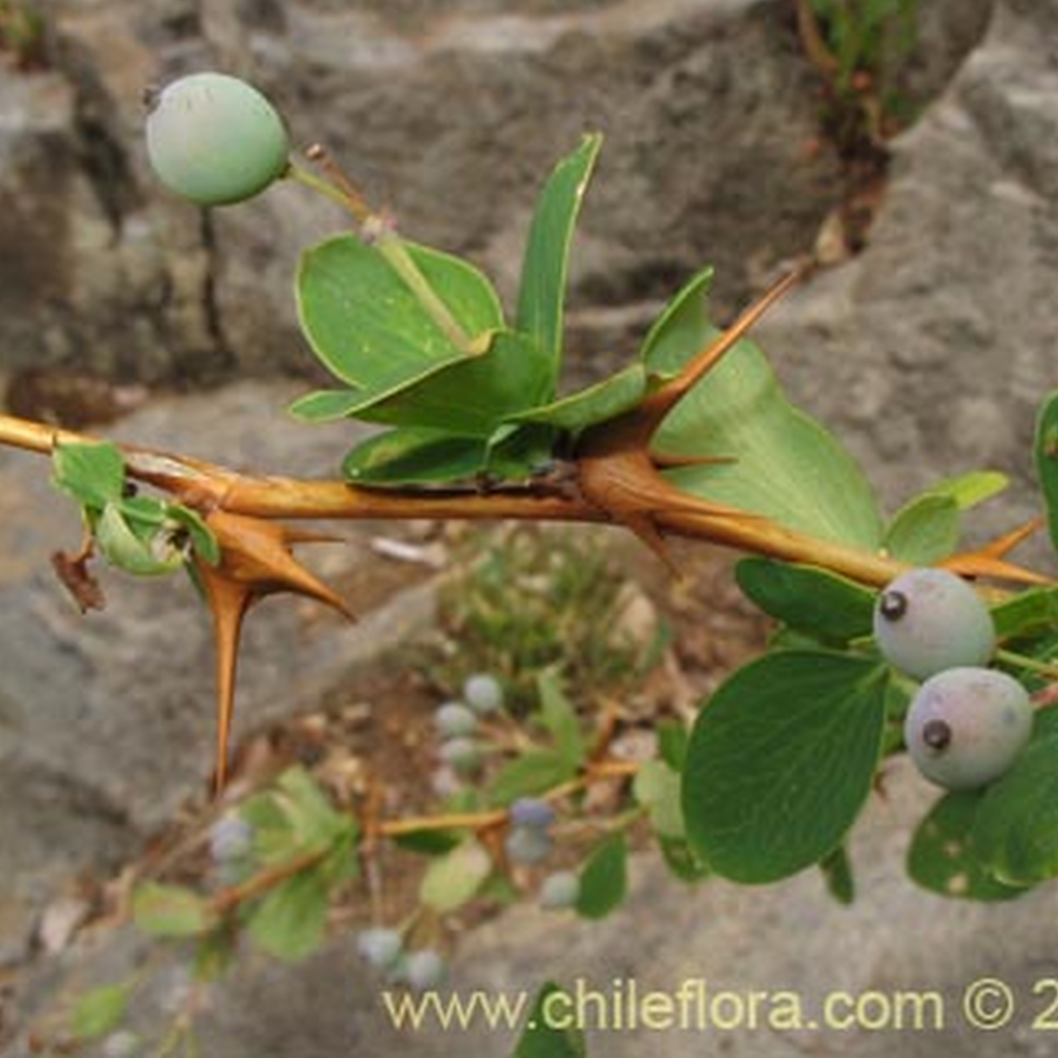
<question>Estimate, in the real 3D scene, the distance from the berry cluster near <951, 678> to the unripe berry near <215, 139>.</question>
<answer>Roughly 5.5cm.</answer>
<question>What is the real-world size of the berry cluster near <951, 678> at its longest?</question>
<answer>Maybe 1.3cm.</answer>
<question>Along the viewing direction, how far away is the berry cluster near <951, 678>?</question>
<answer>12.8cm.</answer>
